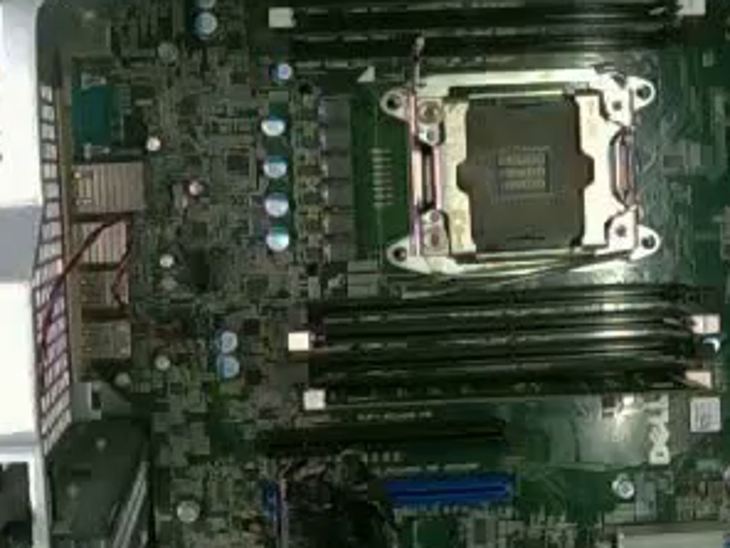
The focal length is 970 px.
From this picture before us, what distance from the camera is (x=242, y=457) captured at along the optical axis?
36.4 centimetres

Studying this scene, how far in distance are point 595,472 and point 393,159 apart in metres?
0.14

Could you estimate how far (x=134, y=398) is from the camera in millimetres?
356

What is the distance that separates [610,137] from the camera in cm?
36.4

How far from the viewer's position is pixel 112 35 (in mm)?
343

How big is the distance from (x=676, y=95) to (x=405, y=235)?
0.12 metres

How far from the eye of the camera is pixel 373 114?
35.6 cm

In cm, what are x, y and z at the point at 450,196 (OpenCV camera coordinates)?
(3.1, -2.9, 35.9)

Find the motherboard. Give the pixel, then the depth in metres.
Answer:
[215,156], 0.352 metres

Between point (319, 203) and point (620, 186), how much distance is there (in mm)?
112

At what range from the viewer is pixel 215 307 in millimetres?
357

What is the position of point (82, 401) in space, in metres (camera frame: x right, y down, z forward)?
(-0.096, 0.043, 0.326)

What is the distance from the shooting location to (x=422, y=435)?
369mm

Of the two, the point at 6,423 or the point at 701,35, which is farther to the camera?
the point at 701,35

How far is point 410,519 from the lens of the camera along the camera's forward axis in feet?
1.23

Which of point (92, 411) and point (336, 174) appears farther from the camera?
point (336, 174)

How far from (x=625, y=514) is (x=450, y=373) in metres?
0.09
